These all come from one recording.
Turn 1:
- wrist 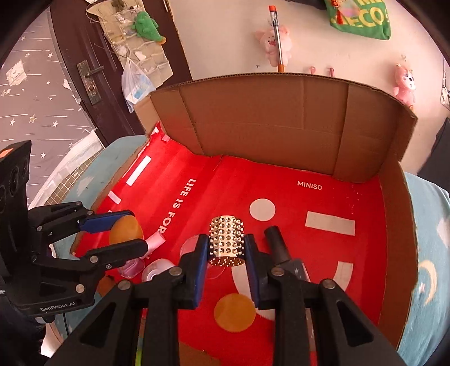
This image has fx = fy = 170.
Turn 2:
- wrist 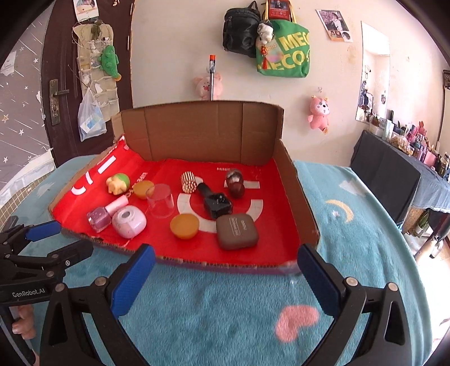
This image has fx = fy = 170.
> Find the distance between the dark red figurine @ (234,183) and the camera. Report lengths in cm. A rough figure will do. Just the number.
28
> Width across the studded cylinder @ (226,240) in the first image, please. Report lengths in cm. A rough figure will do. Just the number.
2
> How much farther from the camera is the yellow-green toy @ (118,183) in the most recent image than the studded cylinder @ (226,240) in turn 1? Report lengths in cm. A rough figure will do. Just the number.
15
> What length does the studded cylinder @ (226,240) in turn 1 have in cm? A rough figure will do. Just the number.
4
